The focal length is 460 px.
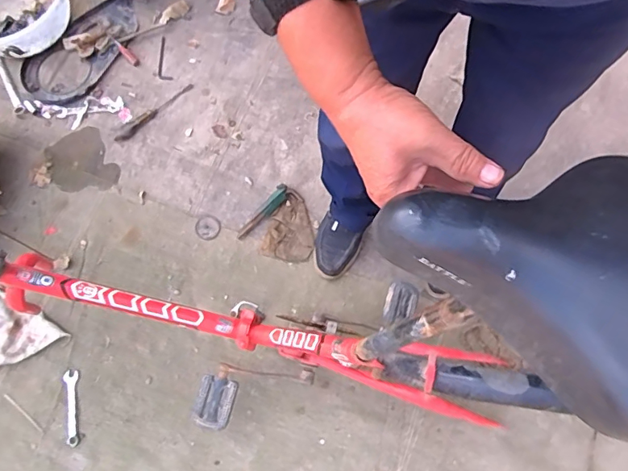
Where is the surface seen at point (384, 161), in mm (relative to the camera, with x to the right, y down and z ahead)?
(50, -52, 326)

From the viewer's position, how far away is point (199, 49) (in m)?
1.281

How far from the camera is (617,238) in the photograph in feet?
0.930

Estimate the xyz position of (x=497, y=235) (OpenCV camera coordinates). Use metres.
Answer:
(0.110, 0.000, 0.277)

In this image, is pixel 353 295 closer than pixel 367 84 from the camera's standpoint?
No

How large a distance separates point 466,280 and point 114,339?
915mm

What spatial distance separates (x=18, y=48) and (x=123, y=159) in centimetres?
39.8

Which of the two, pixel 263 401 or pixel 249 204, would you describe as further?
pixel 249 204

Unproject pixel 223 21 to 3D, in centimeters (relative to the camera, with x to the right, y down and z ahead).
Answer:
(-25.1, -59.6, 128.4)

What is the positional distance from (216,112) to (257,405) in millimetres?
701

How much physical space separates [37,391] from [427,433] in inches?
32.62

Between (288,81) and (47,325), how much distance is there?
802 mm

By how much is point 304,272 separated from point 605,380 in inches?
32.52

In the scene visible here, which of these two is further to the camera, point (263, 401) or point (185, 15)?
point (185, 15)

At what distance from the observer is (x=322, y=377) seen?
98.9 cm

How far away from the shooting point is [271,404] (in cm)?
97.5

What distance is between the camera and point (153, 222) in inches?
43.46

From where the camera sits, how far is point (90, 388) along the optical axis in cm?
97.9

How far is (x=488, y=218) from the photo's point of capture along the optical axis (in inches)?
11.03

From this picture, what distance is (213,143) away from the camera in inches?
45.28

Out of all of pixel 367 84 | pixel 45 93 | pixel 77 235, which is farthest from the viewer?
pixel 45 93

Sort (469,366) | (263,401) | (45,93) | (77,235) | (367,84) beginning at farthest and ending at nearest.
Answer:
(45,93)
(77,235)
(263,401)
(469,366)
(367,84)

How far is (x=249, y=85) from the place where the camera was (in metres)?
1.167
